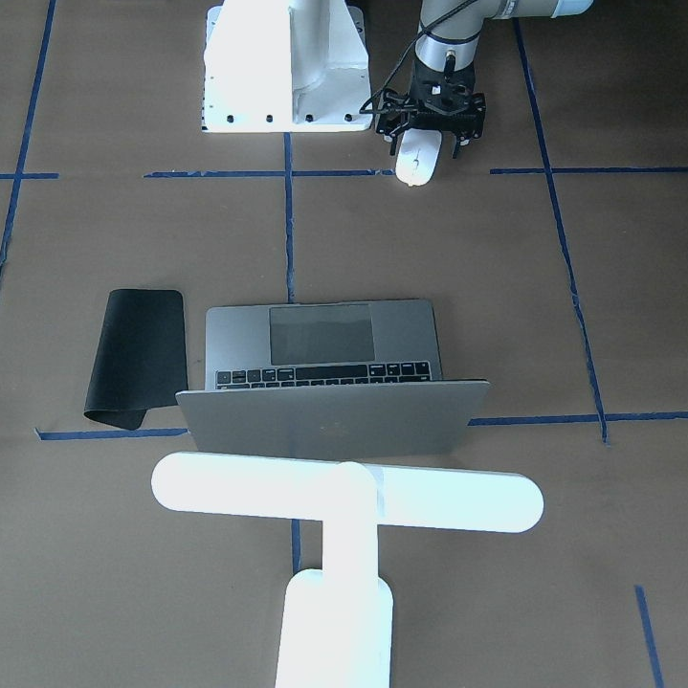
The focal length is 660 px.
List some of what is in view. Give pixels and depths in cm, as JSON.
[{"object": "white desk lamp", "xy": [337, 623], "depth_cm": 42.2}]
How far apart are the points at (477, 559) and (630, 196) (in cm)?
60.4
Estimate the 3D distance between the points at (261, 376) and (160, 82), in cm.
54.3
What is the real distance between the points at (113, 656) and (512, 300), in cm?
66.6
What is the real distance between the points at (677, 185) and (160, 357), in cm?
81.6
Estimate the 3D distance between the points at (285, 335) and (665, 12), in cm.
93.0
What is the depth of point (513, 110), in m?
1.067
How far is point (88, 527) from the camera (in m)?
0.778
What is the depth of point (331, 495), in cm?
46.4
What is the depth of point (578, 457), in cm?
83.9
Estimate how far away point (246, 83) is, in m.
1.051
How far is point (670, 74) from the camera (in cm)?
112.1
